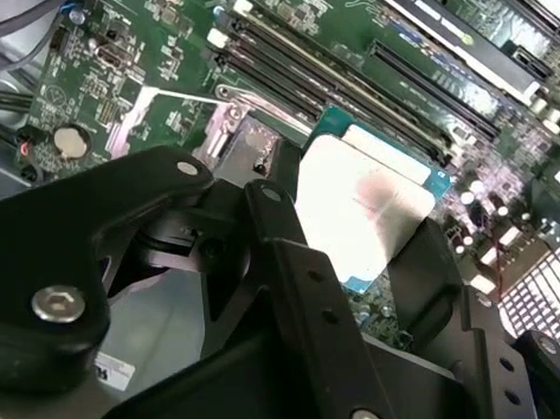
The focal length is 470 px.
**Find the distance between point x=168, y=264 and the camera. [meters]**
Roughly 0.108 m from the viewpoint.

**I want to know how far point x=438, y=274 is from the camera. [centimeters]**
About 13.1 cm.

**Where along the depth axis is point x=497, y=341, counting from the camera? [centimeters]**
Point x=497, y=341 sits about 9.7 cm away.

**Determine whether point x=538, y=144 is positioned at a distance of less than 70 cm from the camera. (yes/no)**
Yes.

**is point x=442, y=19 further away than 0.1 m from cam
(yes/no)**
Yes.

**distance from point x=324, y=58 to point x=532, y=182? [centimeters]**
The distance is about 15.1 cm.

